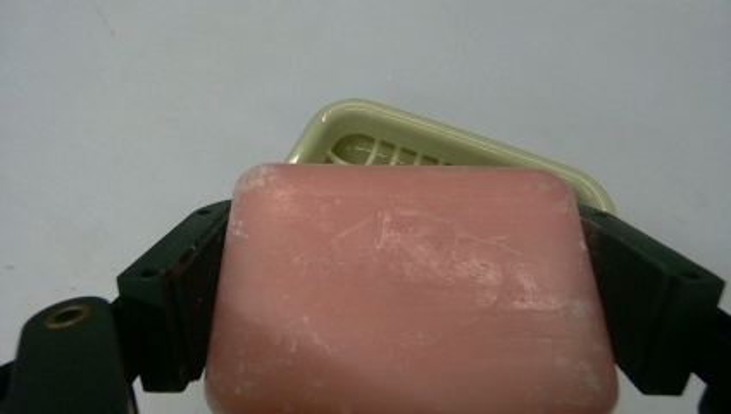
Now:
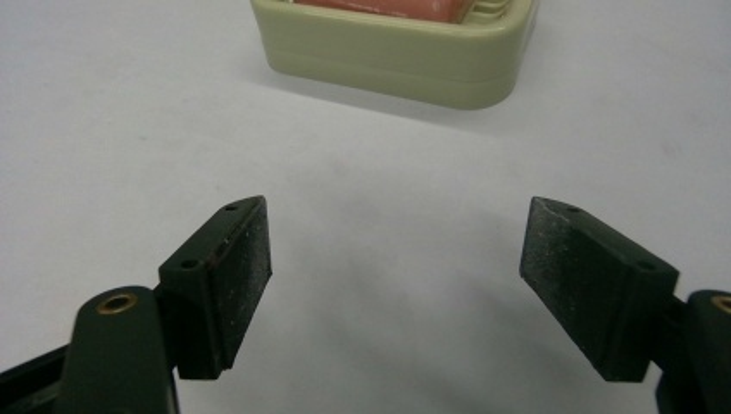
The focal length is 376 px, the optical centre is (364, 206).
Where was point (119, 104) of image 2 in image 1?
hidden
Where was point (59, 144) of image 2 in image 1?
hidden
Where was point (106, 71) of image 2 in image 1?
[78, 255]
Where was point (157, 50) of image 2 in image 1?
[137, 227]
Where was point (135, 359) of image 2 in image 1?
on the gripper
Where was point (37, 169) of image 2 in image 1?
out of view
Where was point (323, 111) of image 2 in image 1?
hidden
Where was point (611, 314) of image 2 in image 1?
on the gripper
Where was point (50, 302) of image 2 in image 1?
out of view
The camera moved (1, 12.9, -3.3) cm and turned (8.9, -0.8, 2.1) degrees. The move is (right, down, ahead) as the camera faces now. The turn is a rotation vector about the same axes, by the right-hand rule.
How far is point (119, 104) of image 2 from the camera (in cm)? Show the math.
Same point in image 1: hidden, so can't triangulate
Depth ≈ 18.7 cm
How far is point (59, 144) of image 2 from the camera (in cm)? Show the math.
Same point in image 1: hidden, so can't triangulate
Depth ≈ 17.6 cm
